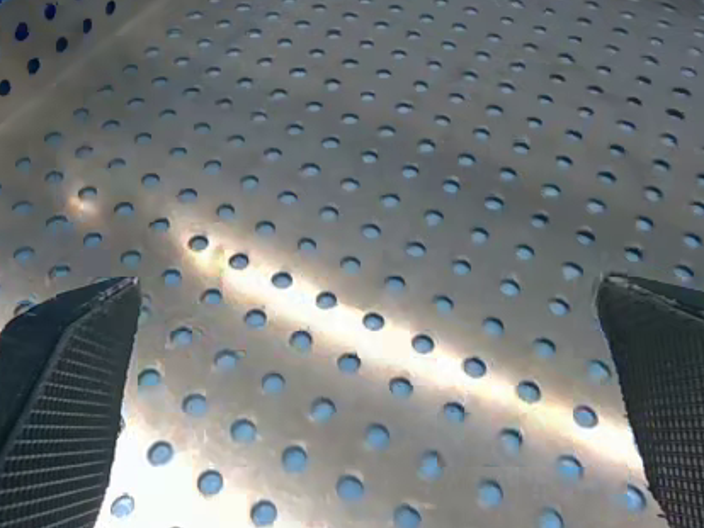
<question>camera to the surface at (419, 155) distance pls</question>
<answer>Around 25.9 centimeters.</answer>
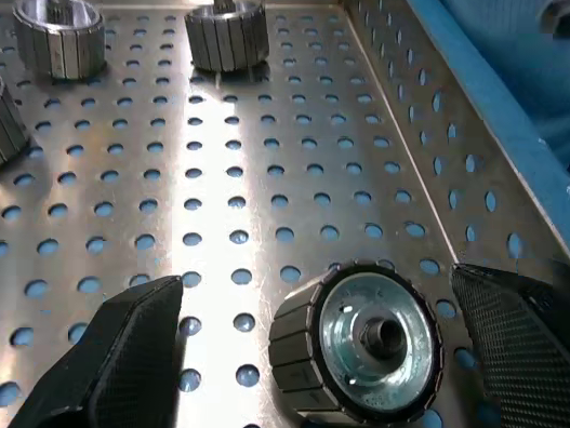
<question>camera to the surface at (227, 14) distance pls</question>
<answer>Around 19.0 centimeters.</answer>
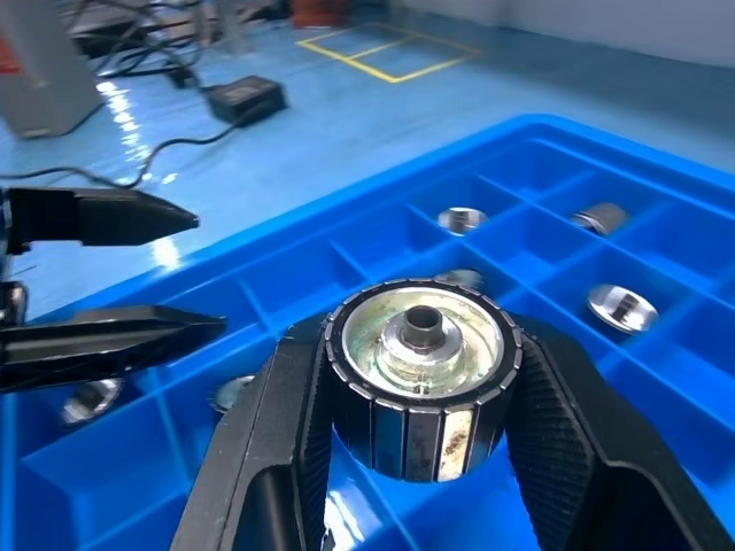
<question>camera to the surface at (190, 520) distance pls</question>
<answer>Around 5.6 centimeters.</answer>
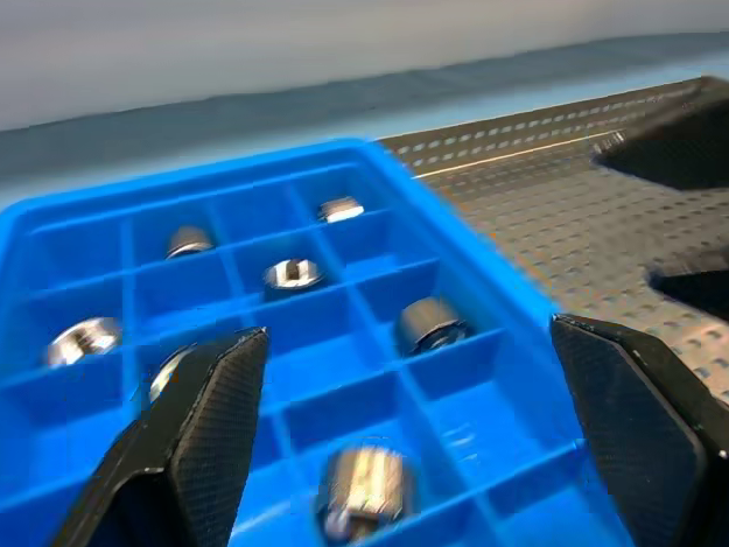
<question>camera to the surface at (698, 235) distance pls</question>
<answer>Around 33.0 centimeters.</answer>
